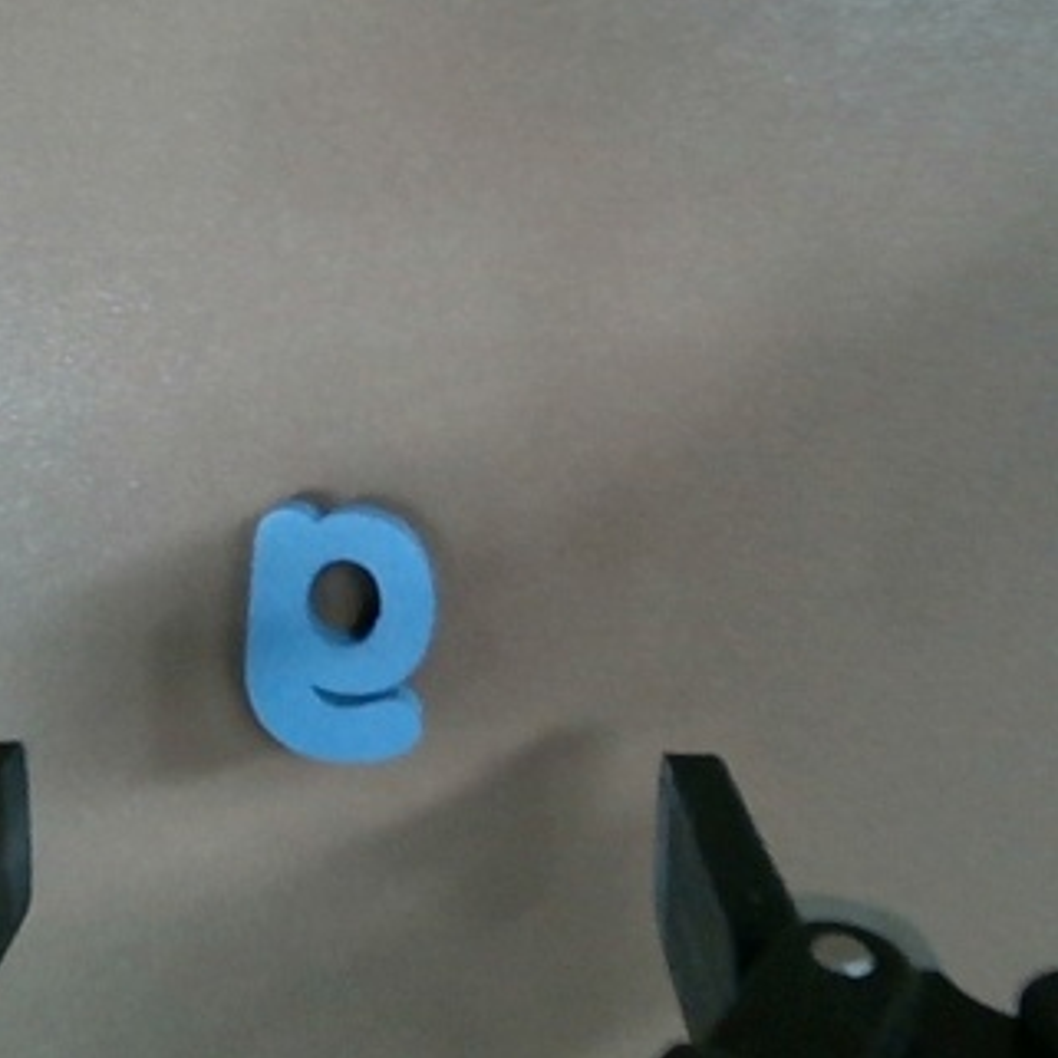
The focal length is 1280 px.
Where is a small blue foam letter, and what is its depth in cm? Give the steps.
Position in the image: (327, 687)
Opposite edges: (328, 761), (350, 504)
Size in the image = sqrt((350 - 328)^2 + (761 - 504)^2) = 258 px
Actual size: about 3.4 cm
Distance = focal length * actual size / size in the image = 1280 * 3.4 / 258 = 16.9 cm
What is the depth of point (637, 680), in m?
0.173
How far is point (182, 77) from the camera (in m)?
0.167
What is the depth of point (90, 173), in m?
0.168
